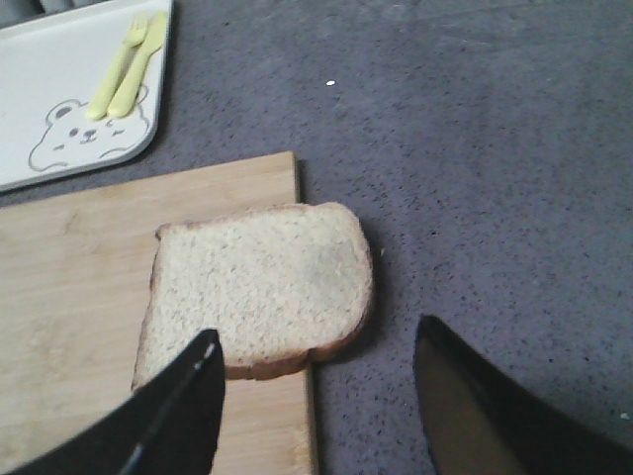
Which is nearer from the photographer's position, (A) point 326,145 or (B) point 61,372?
(B) point 61,372

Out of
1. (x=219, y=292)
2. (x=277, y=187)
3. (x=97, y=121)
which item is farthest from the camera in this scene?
(x=97, y=121)

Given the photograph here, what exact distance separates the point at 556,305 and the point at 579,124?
0.147m

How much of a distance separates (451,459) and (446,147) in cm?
29.7

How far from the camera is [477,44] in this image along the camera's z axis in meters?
0.423

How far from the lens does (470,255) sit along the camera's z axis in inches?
12.06

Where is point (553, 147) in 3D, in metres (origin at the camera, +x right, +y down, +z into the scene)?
(0.167, -0.054, 0.342)

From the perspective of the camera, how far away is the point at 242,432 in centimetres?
25.7

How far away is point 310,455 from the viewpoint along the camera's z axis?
0.243m

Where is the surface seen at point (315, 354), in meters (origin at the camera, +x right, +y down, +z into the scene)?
(0.001, 0.069, 0.262)

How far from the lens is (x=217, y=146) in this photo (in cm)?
41.2

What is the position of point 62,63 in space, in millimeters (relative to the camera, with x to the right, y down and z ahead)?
(-272, -176, 534)

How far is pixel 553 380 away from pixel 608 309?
0.175ft

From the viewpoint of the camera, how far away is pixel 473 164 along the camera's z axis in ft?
1.139

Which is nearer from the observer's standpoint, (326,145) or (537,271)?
(537,271)

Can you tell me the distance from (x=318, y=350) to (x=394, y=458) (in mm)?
65

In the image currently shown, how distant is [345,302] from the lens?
26.9 centimetres

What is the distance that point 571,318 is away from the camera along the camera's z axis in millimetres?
272

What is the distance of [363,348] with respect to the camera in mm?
286

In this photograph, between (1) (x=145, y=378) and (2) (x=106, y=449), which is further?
(1) (x=145, y=378)

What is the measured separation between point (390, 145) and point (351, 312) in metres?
0.158

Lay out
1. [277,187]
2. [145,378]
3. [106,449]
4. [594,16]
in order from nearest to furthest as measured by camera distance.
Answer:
1. [106,449]
2. [145,378]
3. [277,187]
4. [594,16]

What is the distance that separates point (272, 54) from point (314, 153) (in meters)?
0.146
